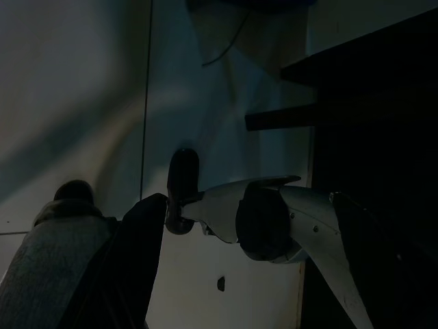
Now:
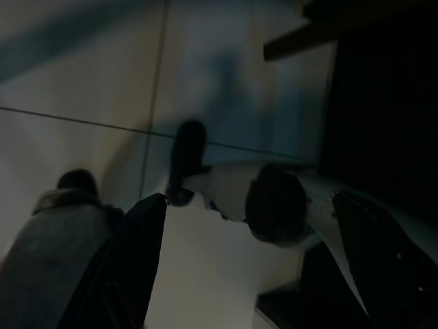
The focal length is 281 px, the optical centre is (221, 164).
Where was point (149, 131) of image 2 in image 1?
hidden
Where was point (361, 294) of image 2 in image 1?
on the gripper
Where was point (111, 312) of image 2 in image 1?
on the gripper
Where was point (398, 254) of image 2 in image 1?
on the gripper
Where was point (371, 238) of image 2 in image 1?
on the gripper
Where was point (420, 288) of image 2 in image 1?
on the gripper
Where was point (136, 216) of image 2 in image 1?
on the gripper
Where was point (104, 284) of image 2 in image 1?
on the gripper
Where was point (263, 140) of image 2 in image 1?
hidden
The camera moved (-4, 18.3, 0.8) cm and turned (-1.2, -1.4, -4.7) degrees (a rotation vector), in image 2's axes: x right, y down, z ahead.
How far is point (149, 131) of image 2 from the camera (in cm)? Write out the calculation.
Match in image 1: hidden, so can't triangulate
Depth by eye ≈ 58.6 cm
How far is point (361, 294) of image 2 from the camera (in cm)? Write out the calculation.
Match in image 1: it moves with the camera, so can't triangulate
Depth by eye ≈ 8.9 cm
